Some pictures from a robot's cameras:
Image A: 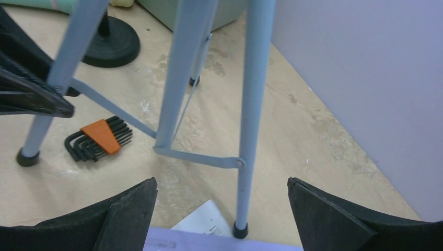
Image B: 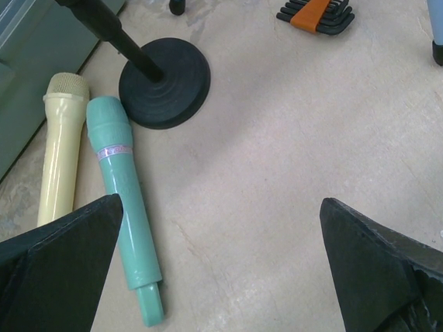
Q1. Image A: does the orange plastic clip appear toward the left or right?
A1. left

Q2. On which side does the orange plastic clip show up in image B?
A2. right

